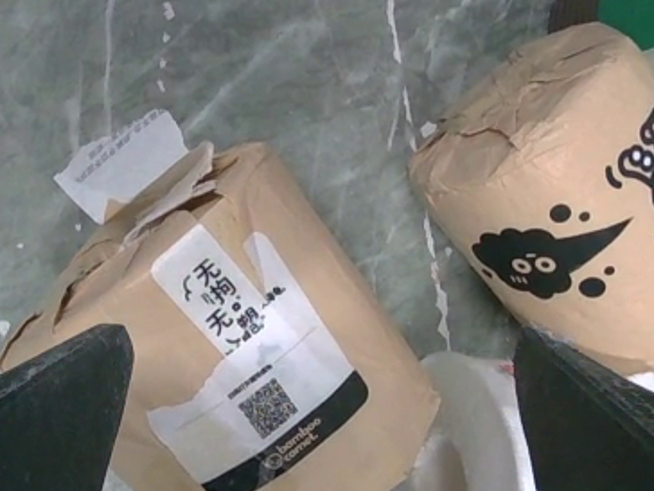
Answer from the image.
Which sits in front relative to the camera, the spot at <563, 65> or the spot at <651, 490>?
Options: the spot at <651, 490> | the spot at <563, 65>
the spot at <651, 490>

In this picture, how far from the camera is the spot at <579, 116>?
Options: 0.248 metres | 0.408 metres
0.248 metres

What is the Euclidean distance between the spot at <651, 490> and the spot at <629, 330>?
Options: 0.408 metres | 0.817 metres | 0.203 metres
0.203 metres

Could you figure out which of the spot at <148, 333> and the spot at <629, 330> is farther away?
Options: the spot at <148, 333> | the spot at <629, 330>
the spot at <629, 330>

What is the distance between the spot at <563, 65> and the spot at <579, 116>, measured point to point?
Options: 0.051 metres | 0.030 metres
0.030 metres

Guess how far the spot at <318, 423> is from the lens.
Options: 0.223 metres | 0.488 metres
0.223 metres

what is distance of the spot at <229, 94> to the camera
Options: 0.176 metres | 0.059 metres | 0.304 metres | 0.102 metres
0.304 metres

If I drew a straight line from the spot at <229, 94> to the spot at <148, 333>, how long would it be?
Options: 0.135 metres | 0.095 metres
0.135 metres

